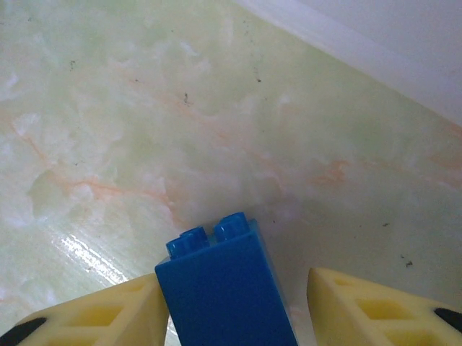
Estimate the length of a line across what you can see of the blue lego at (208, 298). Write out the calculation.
Physical span ~ 3.2 cm
Opposite edges: (170, 312), (274, 276)
Span in the image = sqrt((274 - 170)**2 + (312 - 276)**2) = 110 px
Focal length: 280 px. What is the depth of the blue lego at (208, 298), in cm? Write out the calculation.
Distance = focal length * physical span / span in the image = 280 * 3.2 / 110 = 8.1 cm
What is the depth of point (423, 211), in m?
0.10
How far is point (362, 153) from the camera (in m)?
0.11
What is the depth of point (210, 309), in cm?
8.0
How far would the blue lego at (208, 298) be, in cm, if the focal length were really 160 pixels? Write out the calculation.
Distance = focal length * physical span / span in the image = 160 * 3.2 / 110 = 4.7 cm
